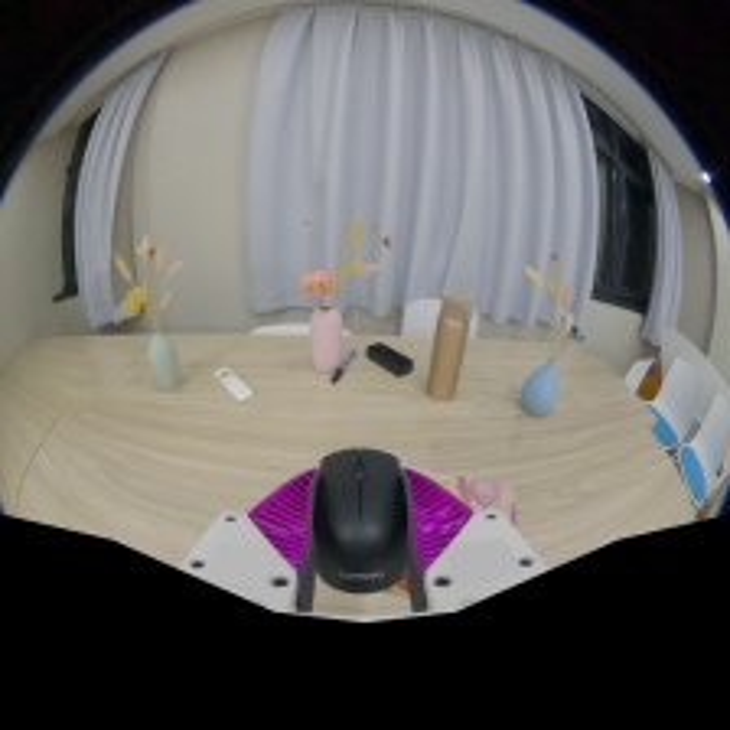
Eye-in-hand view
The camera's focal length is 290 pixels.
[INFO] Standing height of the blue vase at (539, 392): 11.1 cm.
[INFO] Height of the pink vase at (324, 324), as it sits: 14.4 cm.
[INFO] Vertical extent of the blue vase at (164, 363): 12.7 cm.
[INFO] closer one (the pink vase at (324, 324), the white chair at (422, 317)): The pink vase.
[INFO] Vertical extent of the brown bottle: 20.7 cm.
